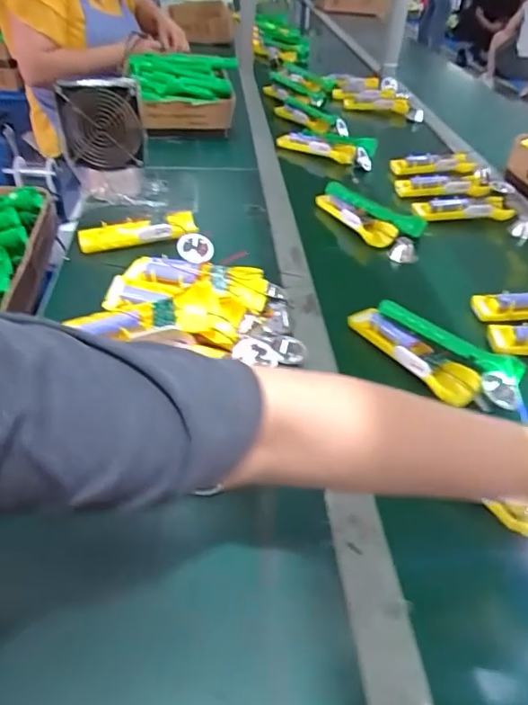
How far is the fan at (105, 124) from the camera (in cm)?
77.3
